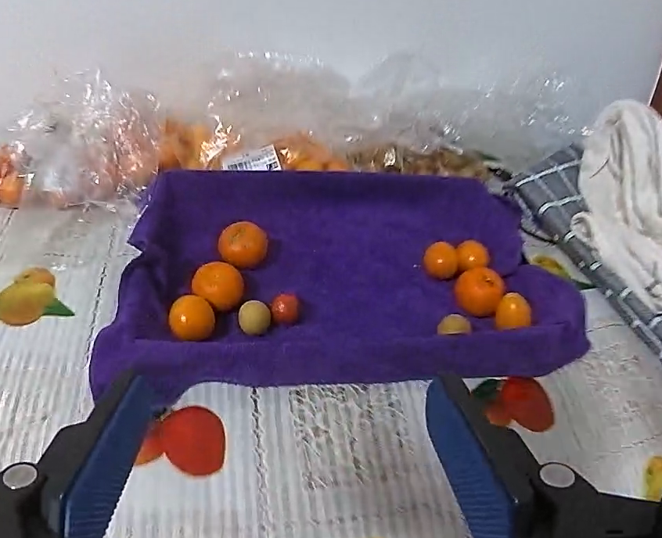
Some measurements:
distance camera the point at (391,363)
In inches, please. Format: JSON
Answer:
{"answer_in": 13.0}
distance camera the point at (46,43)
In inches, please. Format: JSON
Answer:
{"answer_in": 17.3}
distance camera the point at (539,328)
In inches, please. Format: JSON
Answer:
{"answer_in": 13.7}
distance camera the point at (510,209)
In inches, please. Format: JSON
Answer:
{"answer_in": 19.7}
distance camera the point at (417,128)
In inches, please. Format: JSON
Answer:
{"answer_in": 20.0}
